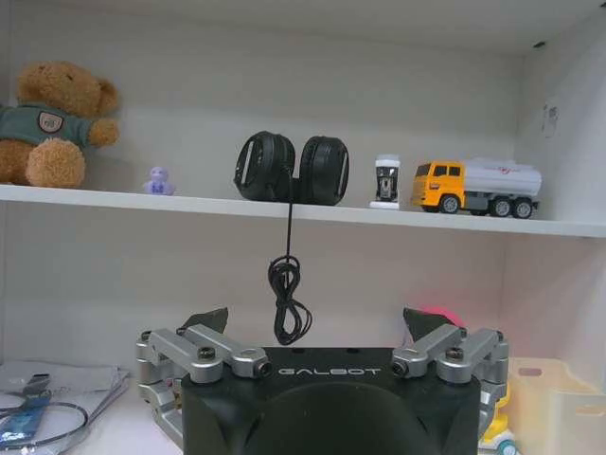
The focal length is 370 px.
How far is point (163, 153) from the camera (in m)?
0.680
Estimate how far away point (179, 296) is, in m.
0.699
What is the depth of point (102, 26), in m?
0.657
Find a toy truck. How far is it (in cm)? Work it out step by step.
Pixel: (477, 186)
Edges: (413, 183), (538, 192)
Size in pixels = √((538 - 413)² + (192 - 183)²) = 125 px
Physical size ≈ 20.2 cm
Depth = focal length × physical size / size in pixels = 370 × 20.2 / 125 = 59.8 cm
